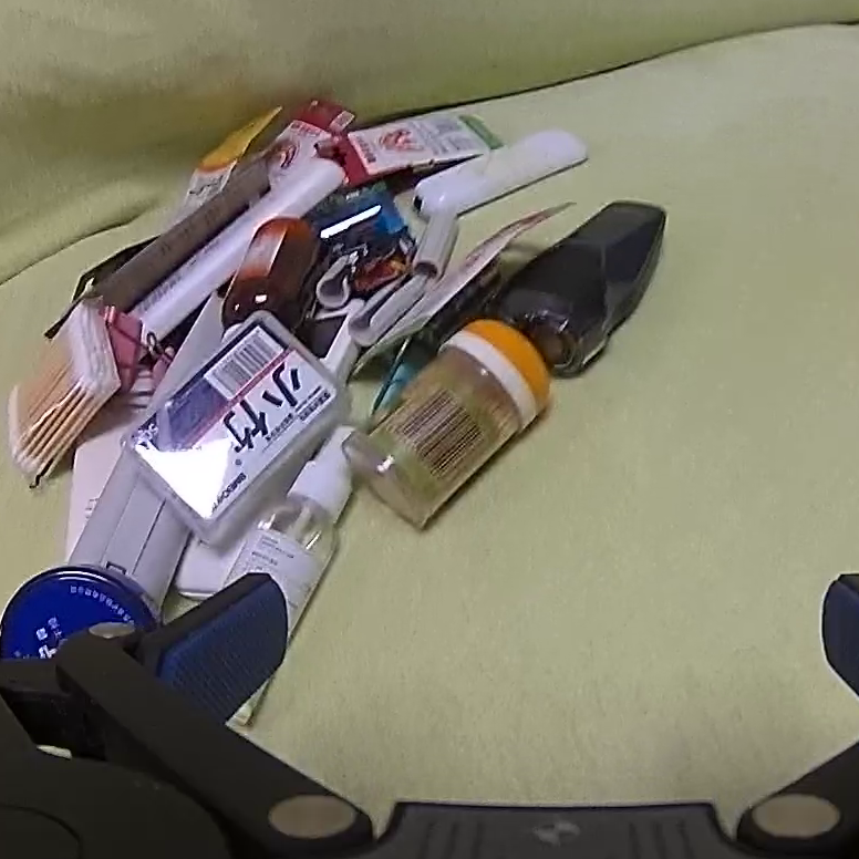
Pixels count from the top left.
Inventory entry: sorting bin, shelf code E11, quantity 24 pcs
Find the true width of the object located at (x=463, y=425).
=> 4.2 cm
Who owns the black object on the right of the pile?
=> The photo can't tell me who owns it.
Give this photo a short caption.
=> Household clutter before a gripper
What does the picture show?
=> A black gripper with blue pads faces a jumbled pile of small household items, including bottles, boxes and packets, on a yellow-green cloth.
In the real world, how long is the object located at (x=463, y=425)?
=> 8.5 cm
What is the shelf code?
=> The shelf code is E11.
